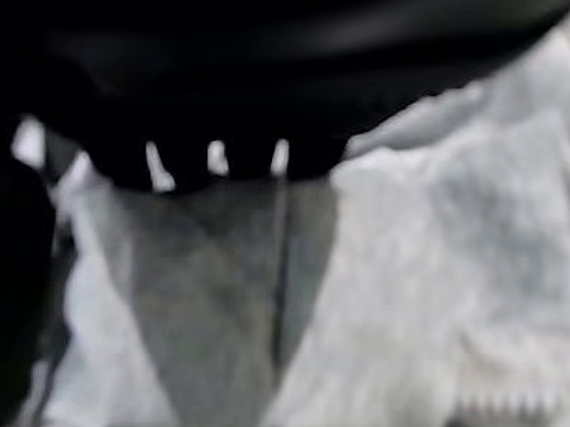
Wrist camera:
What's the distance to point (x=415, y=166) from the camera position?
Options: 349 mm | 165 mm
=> 165 mm
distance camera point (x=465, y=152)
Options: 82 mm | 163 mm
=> 163 mm
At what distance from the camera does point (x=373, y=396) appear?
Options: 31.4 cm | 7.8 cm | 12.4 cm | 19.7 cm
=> 12.4 cm
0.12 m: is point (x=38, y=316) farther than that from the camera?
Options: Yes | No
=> No
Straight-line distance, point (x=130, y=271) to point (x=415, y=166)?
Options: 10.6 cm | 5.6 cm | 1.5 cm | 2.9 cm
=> 10.6 cm
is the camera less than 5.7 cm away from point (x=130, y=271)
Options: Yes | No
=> No
